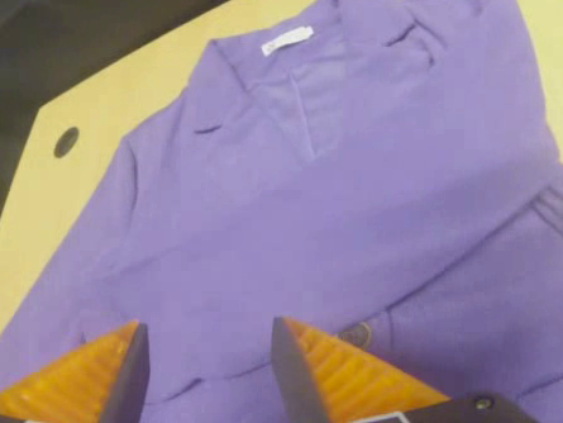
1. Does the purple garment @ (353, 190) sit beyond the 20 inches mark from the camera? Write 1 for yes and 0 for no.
0
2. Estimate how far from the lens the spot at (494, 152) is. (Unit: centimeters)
20.7 centimeters
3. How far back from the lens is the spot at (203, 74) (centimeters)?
40.3 centimeters
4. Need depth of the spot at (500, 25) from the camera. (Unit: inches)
9.5 inches
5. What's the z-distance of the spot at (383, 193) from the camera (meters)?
0.235 meters
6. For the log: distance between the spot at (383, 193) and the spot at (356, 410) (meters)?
0.162 meters
